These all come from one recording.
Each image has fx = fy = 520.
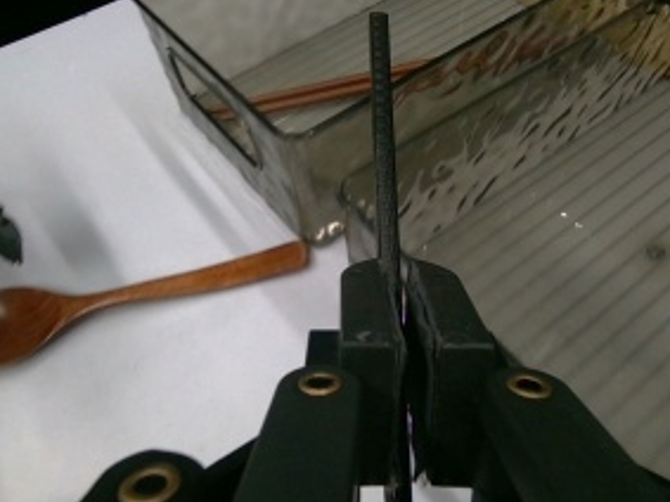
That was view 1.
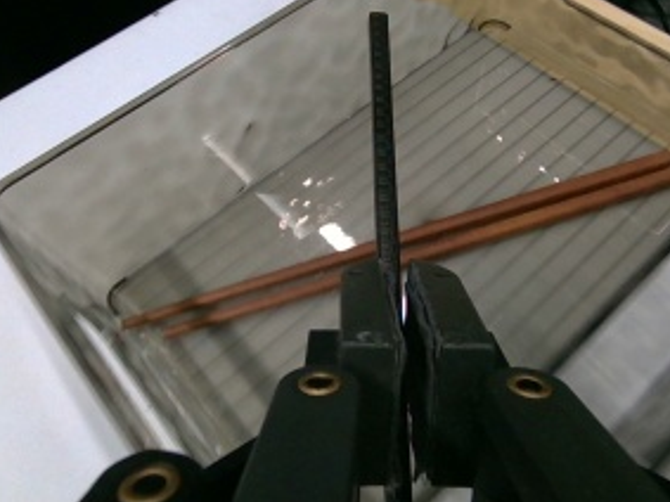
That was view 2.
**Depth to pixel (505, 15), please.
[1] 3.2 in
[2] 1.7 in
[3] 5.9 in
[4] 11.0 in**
4

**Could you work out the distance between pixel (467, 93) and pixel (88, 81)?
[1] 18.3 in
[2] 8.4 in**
2

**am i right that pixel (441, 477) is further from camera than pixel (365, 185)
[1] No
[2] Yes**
1

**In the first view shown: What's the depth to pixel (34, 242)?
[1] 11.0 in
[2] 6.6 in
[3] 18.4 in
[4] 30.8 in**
1

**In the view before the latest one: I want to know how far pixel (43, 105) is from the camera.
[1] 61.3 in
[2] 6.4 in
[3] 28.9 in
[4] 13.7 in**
4

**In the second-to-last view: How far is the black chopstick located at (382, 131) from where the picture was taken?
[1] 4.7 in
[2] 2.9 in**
1

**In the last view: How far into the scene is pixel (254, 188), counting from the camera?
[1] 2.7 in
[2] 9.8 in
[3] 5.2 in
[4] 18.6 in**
2

